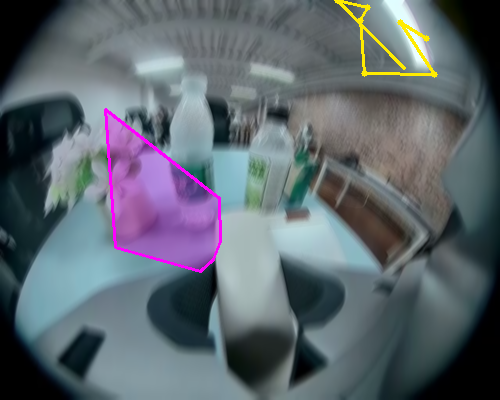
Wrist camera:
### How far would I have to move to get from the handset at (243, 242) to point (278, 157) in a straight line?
4.4 inches

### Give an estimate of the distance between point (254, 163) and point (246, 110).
247.0 inches

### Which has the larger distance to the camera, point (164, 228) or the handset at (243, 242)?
point (164, 228)

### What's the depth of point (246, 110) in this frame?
191.4 inches

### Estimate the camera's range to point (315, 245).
4.9 inches

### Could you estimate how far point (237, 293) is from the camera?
2.8 inches

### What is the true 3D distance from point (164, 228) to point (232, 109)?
241.0 inches

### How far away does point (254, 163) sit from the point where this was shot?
6.1 inches

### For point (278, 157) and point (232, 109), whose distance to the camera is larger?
point (232, 109)

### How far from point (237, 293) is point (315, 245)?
4.1 inches

